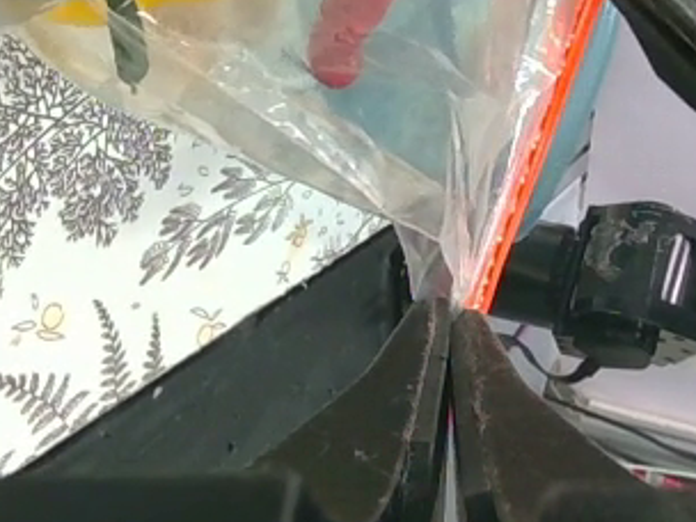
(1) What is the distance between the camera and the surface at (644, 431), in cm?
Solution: Maybe 79.2 centimeters.
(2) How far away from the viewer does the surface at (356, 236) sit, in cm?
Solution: Somewhere near 40.9 centimeters.
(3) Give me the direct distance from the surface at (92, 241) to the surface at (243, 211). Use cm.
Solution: About 7.3 centimeters apart.
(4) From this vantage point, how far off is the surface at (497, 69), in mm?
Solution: It's about 136 millimeters away.
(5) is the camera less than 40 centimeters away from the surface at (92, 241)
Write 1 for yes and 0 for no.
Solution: 1
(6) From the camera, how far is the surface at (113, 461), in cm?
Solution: About 29.2 centimeters.
